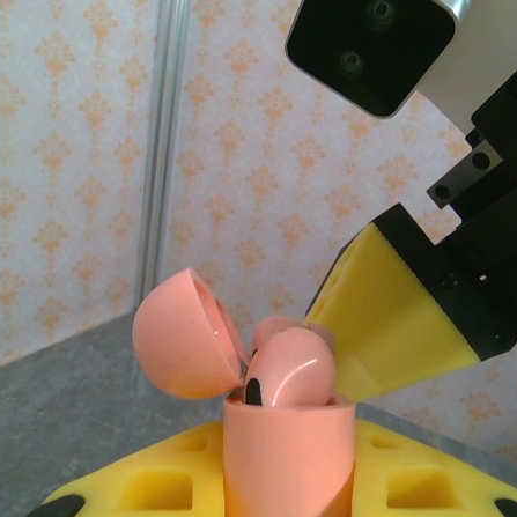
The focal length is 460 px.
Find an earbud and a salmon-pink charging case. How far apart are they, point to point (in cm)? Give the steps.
Earbud: pixel (290, 373), depth ≈ 7.2 cm
Salmon-pink charging case: pixel (190, 352), depth ≈ 6.6 cm
Gap in the image plane ≈ 1.5 cm
Depth gap = 7.2 − 6.6 = 0.6 cm
Distance = √(gap in the image plane² + depth gap²) = √(1.5² + 0.6²) = 1.6 cm
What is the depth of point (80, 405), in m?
0.572
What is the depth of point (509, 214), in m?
0.138
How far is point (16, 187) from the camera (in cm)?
59.5
